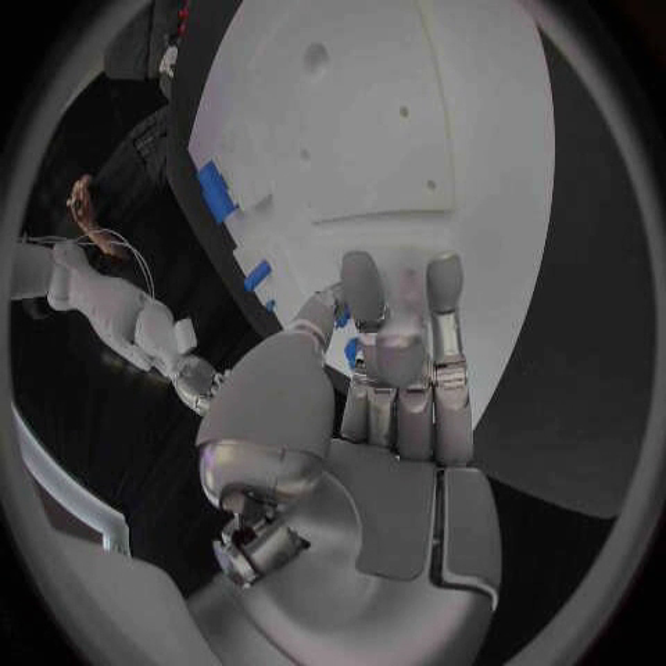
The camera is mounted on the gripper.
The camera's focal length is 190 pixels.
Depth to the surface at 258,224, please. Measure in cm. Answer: 20.4
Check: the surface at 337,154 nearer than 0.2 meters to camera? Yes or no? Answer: yes
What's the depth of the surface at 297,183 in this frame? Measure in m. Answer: 0.133
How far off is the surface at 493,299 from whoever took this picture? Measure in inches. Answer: 3.8
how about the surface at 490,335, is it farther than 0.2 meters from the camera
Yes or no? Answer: no
